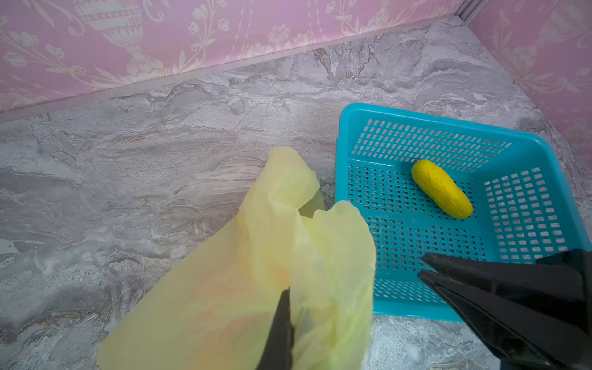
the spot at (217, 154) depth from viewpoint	0.375 m
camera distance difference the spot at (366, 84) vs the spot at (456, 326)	0.145 m
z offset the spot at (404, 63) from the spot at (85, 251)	0.211 m
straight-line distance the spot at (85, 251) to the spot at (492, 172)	0.687 m
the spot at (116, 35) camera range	0.344 m
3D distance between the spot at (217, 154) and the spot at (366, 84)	0.356 m
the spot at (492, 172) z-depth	0.387 m
